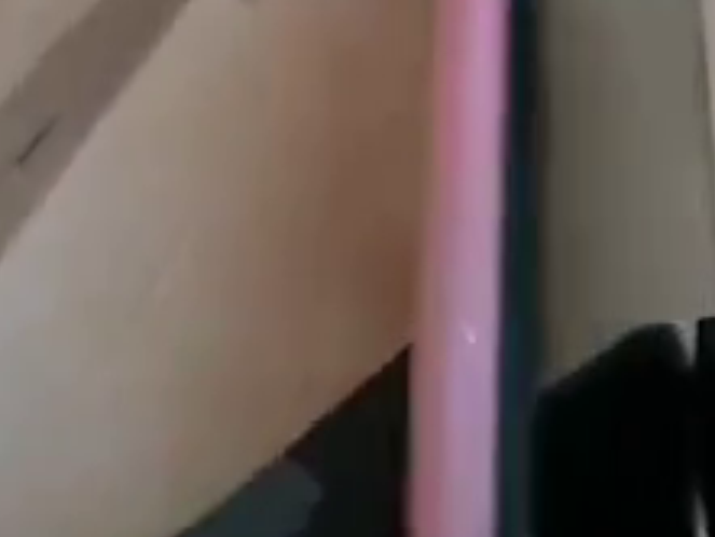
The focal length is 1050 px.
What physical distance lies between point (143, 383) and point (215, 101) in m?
0.032

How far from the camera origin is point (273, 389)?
0.109 m

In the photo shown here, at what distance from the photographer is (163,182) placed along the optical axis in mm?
113

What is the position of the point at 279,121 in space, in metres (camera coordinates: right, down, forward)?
(-0.008, -0.017, 0.120)

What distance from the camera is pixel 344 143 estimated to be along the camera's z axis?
122 millimetres

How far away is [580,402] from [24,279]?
0.056 metres

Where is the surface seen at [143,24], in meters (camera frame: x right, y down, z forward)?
(-0.023, -0.027, 0.118)

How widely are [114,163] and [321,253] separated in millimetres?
23

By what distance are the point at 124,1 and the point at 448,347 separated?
0.070 metres

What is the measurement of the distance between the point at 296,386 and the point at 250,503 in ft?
0.133

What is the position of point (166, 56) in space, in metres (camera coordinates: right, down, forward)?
(-0.021, -0.024, 0.118)

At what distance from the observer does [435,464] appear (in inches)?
2.48

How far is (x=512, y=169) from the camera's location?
2.76 inches

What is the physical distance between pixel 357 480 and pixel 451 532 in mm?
12

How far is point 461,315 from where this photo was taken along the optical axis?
66 mm

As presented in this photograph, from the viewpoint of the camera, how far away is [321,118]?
122mm

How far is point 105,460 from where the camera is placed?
0.333 ft

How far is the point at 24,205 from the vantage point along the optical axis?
0.107 metres
